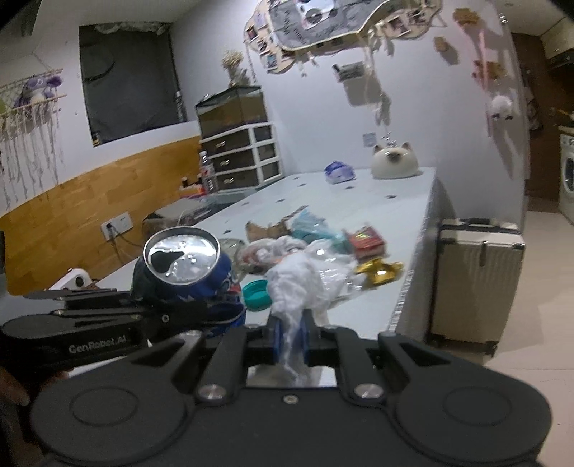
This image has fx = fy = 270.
nearer the camera? the red packet @ (x=365, y=242) or the gold foil wrapper @ (x=380, y=271)
=> It looks like the gold foil wrapper is nearer.
Guess how far point (x=176, y=109) is from the lens. I need it in metres.
=> 1.422 m.
How far away does point (x=407, y=107) sit from the point where this was shot in metres?
=> It's about 0.887 m away.
Does point (x=127, y=150) or point (x=512, y=193) sit farther from the camera?
=> Point (x=127, y=150).
Is point (x=235, y=83) less than 2.3 m away from where the picture was taken? (Y/N)
=> Y
